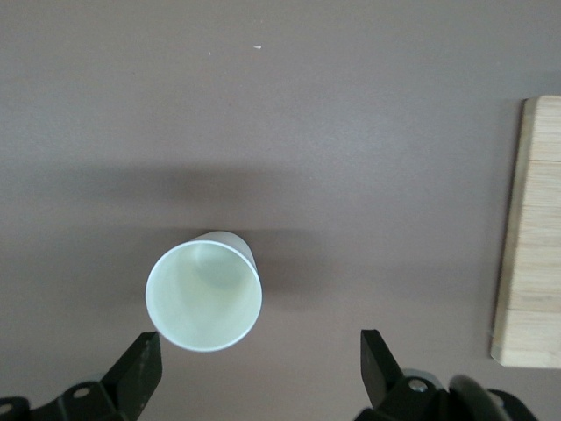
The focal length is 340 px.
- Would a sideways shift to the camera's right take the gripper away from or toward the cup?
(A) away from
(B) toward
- A
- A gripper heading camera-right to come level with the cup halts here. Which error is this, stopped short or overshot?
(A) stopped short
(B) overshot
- B
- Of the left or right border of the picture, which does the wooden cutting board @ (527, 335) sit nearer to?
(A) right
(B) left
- A
